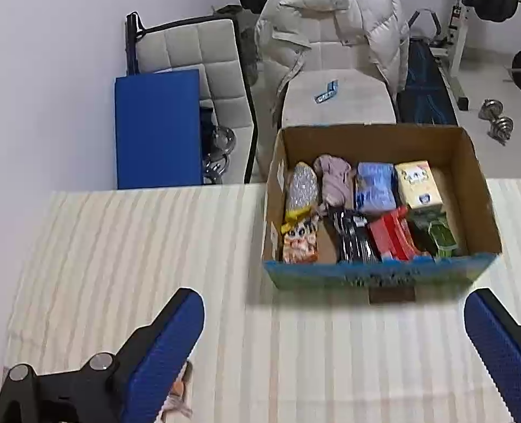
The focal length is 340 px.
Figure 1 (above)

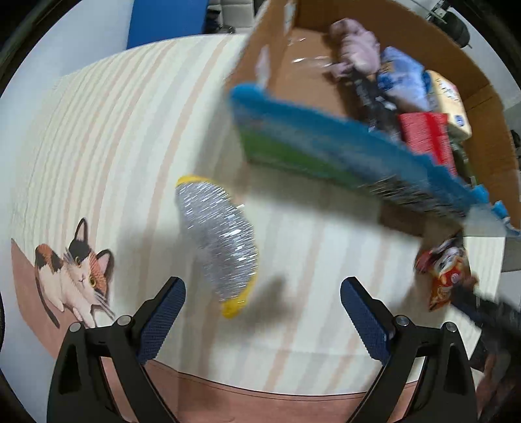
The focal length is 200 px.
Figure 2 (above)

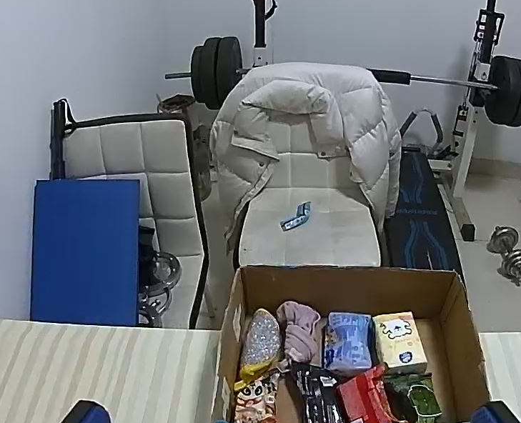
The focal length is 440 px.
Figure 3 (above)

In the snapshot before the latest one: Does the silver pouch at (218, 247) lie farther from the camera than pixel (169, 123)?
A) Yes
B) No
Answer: B
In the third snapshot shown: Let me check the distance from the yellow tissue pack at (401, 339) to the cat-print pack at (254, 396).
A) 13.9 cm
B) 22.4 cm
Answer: B
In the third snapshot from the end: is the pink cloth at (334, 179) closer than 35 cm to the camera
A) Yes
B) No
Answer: B
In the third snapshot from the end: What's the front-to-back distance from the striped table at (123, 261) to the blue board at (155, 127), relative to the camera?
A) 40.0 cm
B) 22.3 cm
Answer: A
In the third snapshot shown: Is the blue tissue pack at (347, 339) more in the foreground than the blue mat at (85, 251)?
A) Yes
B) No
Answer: A
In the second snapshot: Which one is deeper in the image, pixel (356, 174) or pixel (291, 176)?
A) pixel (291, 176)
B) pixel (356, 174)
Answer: A
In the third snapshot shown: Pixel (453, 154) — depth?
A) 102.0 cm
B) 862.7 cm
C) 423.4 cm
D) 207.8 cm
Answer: D
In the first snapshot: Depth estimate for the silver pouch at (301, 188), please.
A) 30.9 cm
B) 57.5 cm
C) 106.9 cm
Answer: B
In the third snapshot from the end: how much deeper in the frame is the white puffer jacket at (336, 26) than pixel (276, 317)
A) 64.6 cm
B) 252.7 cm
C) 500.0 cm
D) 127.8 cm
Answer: A
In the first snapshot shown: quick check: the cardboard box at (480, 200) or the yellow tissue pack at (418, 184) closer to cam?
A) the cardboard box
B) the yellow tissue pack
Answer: A
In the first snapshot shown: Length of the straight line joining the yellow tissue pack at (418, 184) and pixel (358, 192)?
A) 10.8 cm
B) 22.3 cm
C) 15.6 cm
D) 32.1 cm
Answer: A
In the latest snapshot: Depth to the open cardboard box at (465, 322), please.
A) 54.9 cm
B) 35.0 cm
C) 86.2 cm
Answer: A
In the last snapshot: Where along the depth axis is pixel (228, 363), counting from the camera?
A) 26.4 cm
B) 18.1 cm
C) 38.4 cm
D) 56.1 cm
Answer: D
